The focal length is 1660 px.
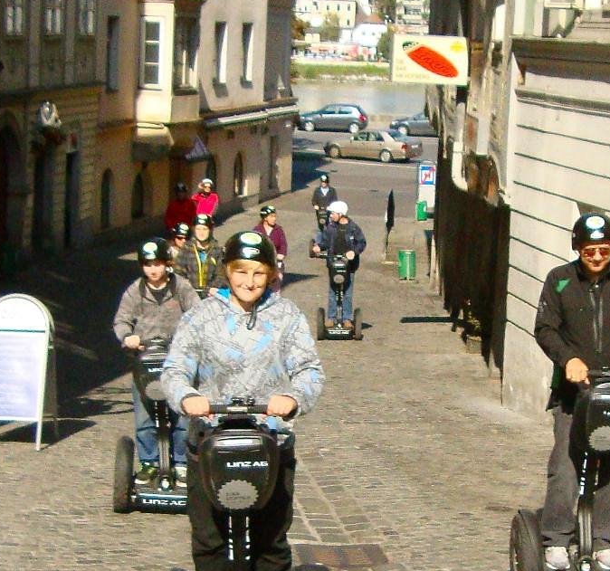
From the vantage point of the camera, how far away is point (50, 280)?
1261 inches

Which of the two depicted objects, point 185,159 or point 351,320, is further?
point 185,159

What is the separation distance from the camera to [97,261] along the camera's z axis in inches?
1410

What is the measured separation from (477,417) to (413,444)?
232cm

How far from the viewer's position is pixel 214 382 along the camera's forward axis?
22.0 feet

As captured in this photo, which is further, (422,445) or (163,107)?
(163,107)

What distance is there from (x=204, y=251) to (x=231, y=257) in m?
10.8

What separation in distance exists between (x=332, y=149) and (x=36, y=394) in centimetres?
6205

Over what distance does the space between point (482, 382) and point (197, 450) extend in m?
14.3

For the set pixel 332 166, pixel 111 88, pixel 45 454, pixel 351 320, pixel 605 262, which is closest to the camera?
pixel 605 262

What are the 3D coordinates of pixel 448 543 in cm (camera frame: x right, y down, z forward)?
(87, 157, 1004)

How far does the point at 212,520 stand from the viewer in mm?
6511

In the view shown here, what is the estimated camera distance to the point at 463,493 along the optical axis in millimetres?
12011

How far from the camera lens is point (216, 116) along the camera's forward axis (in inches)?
1849

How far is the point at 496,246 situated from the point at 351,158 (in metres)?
53.8

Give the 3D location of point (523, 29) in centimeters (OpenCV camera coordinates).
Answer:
(245, -287, 1861)

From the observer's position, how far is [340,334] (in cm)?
2445

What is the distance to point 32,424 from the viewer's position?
1541 centimetres

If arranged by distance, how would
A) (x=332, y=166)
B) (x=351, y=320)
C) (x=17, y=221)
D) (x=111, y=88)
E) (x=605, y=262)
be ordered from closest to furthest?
(x=605, y=262), (x=351, y=320), (x=17, y=221), (x=111, y=88), (x=332, y=166)

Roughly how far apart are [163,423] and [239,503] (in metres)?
5.08

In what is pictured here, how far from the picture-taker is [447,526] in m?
10.6

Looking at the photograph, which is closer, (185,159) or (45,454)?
(45,454)

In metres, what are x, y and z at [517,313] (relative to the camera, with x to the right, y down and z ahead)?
(2.33, 0.31, 18.12)
